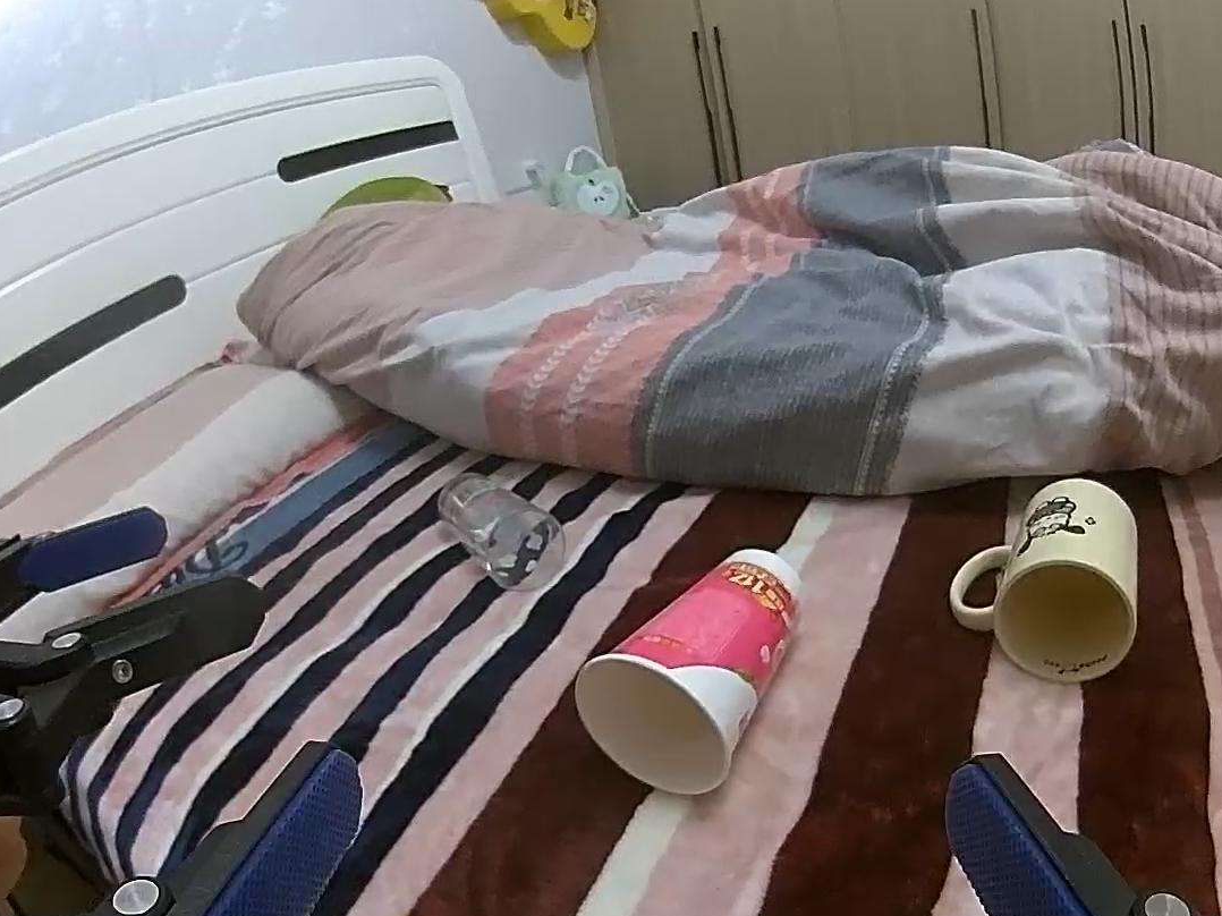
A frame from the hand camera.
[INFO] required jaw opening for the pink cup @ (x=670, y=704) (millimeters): 66
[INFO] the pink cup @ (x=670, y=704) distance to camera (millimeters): 302
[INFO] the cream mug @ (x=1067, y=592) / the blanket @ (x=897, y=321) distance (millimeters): 257
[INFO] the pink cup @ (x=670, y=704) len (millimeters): 127
